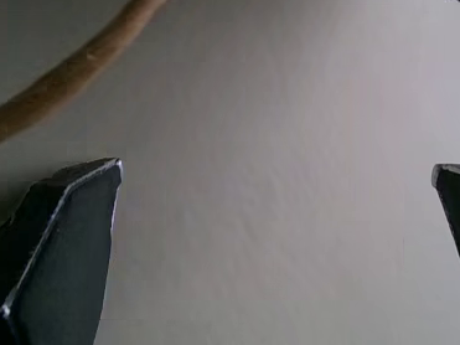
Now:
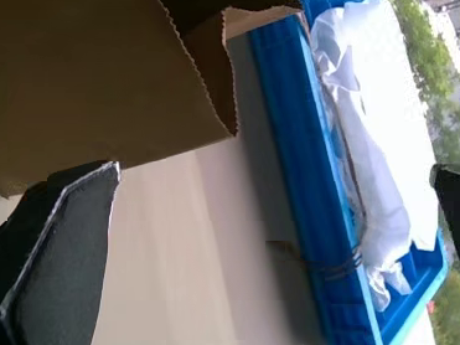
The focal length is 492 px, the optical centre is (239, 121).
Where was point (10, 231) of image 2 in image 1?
on the gripper
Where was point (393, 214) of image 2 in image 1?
out of view
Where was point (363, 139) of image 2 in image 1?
out of view
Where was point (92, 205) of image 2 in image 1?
on the gripper
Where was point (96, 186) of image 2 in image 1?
on the gripper
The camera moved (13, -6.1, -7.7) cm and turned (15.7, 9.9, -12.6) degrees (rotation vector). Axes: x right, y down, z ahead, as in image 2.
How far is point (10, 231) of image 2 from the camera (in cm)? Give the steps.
Same point in image 1: it moves with the camera, so can't triangulate
Depth ≈ 6.7 cm
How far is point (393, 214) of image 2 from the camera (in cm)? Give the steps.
Same point in image 1: out of view, so can't triangulate
Depth ≈ 42.4 cm
